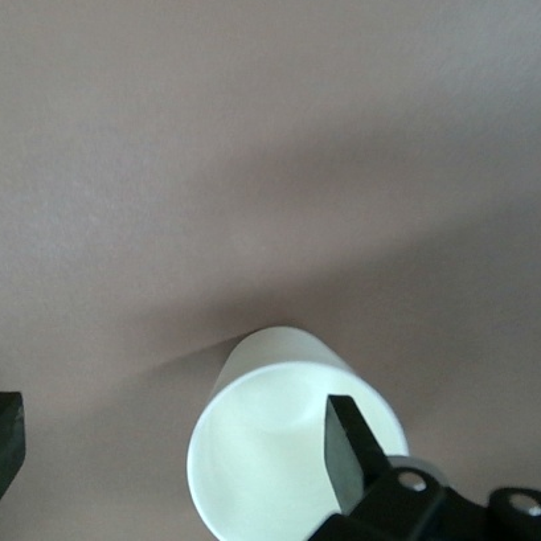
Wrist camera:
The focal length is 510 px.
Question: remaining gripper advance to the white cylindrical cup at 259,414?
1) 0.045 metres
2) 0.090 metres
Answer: 2

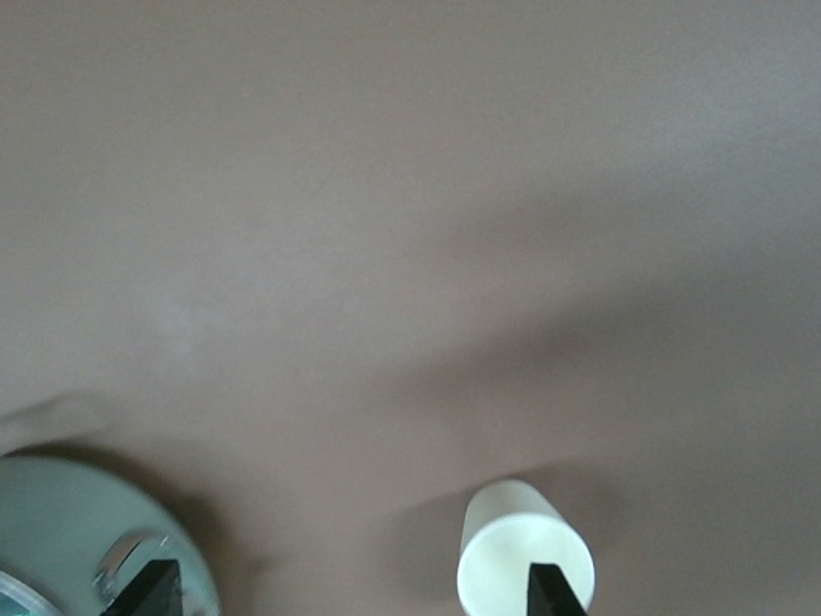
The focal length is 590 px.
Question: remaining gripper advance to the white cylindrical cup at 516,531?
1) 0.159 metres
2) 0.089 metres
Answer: 1

